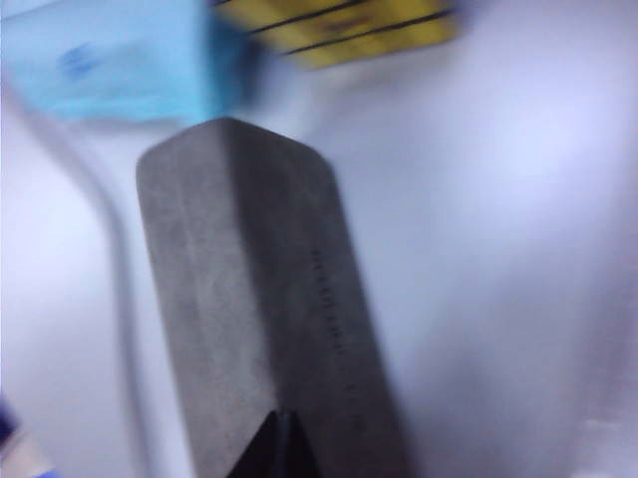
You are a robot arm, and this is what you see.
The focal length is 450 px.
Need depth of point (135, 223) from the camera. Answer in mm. 216 mm
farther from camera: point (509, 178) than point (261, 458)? yep
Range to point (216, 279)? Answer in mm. 108 mm
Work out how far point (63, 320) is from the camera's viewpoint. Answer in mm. 242 mm
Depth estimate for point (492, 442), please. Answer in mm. 144 mm
